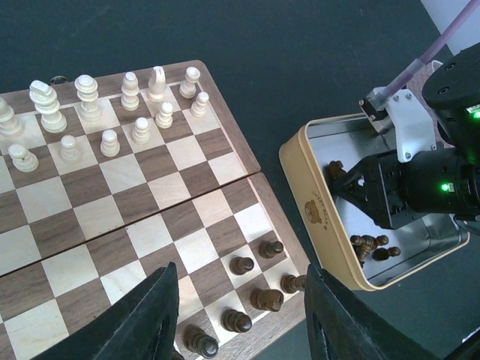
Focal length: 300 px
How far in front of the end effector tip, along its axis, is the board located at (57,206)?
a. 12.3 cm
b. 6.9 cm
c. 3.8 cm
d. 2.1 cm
a.
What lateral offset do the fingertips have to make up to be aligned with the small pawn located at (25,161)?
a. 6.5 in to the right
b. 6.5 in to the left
b.
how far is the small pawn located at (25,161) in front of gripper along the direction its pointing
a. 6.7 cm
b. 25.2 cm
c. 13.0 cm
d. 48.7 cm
c.
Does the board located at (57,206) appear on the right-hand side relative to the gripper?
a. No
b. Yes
a.
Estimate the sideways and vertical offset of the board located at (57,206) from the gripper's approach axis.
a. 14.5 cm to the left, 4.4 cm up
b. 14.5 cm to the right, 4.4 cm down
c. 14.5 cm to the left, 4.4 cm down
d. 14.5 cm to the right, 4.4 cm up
c.
